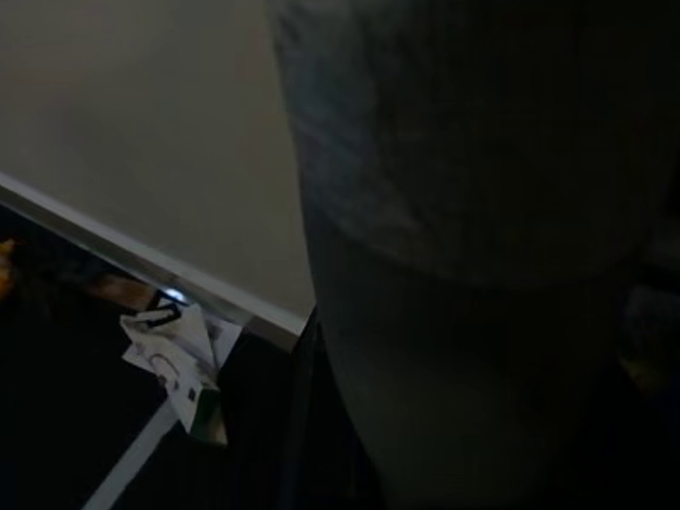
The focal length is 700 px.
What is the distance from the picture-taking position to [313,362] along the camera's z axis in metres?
0.07

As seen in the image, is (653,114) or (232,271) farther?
(232,271)

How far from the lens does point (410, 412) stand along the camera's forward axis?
63mm

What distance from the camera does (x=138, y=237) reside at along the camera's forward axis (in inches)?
34.43

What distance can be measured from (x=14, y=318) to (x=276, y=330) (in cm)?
38.1

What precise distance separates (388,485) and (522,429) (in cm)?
1.4

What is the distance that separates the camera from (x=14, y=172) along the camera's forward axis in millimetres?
950

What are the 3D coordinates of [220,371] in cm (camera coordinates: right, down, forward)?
(-14.3, 14.0, 86.4)

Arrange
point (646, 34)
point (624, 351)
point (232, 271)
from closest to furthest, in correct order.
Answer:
1. point (646, 34)
2. point (624, 351)
3. point (232, 271)

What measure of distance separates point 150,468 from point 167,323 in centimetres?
17.0

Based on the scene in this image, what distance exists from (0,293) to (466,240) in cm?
103.5

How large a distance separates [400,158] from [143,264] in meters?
0.91

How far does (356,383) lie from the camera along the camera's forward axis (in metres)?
0.07

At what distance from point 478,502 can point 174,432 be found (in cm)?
82.8

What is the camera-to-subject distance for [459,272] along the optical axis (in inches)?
2.39

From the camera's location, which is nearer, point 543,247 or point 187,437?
point 543,247

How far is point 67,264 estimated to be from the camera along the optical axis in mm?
981

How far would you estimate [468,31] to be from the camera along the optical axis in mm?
49

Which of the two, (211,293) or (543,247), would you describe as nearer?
(543,247)

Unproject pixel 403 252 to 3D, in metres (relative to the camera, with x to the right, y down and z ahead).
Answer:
(0.006, 0.000, 0.061)

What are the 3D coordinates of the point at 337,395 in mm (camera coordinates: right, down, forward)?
(0, 13, 68)

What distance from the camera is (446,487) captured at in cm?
6.5

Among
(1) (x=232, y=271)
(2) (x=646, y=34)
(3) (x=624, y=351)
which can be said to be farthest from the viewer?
(1) (x=232, y=271)
